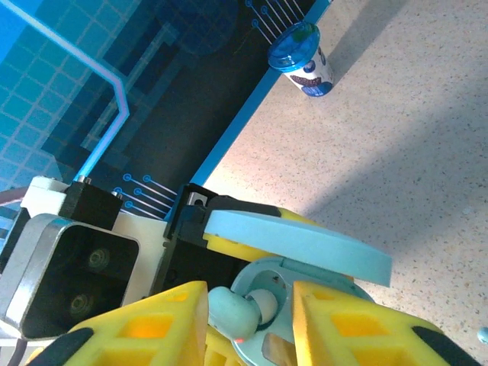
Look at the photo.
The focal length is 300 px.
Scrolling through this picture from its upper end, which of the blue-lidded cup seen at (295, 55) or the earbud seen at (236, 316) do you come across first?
The blue-lidded cup.

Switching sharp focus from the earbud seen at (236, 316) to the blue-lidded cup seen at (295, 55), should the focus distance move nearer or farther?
Farther.

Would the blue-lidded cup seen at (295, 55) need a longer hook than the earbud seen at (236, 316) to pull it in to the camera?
Yes.

